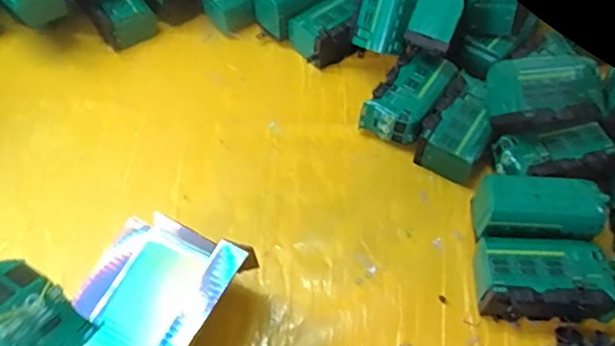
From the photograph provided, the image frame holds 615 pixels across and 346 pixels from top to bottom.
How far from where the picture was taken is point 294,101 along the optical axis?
0.523 m

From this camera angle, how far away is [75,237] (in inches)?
17.08

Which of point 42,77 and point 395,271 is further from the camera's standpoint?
point 42,77

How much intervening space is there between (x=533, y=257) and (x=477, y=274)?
0.156 ft

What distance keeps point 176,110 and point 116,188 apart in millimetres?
98

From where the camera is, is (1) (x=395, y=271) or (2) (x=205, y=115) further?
(2) (x=205, y=115)

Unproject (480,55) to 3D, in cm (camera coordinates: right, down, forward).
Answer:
(16.7, -11.4, 51.5)

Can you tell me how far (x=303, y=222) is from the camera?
1.467 feet

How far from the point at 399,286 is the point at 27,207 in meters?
0.316

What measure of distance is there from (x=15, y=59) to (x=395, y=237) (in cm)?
43.1

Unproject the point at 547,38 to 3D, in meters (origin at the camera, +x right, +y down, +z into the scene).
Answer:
(0.233, -0.130, 0.515)

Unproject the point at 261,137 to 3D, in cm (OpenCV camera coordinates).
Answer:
(-4.3, -3.3, 49.7)

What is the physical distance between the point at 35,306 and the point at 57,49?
0.424 meters

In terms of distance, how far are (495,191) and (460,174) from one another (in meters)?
0.057

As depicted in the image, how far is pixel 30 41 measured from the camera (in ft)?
1.870

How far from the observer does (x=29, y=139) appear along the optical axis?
0.499 meters

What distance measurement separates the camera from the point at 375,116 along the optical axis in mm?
471

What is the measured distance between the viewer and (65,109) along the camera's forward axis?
0.517m

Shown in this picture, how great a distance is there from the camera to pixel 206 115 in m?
0.510

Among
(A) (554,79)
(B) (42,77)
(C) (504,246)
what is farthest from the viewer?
(B) (42,77)

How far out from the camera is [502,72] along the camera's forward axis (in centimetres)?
44.6

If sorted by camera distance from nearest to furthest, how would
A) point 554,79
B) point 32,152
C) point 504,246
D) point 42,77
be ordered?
point 504,246 < point 554,79 < point 32,152 < point 42,77
